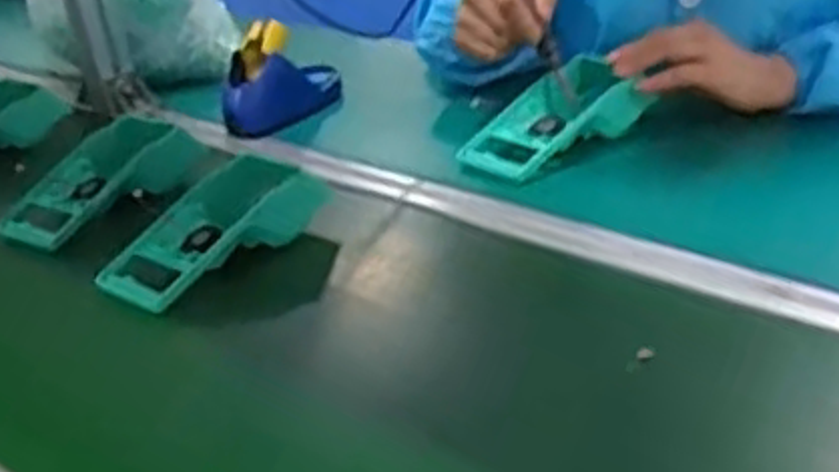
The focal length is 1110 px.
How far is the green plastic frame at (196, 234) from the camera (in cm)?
86.9
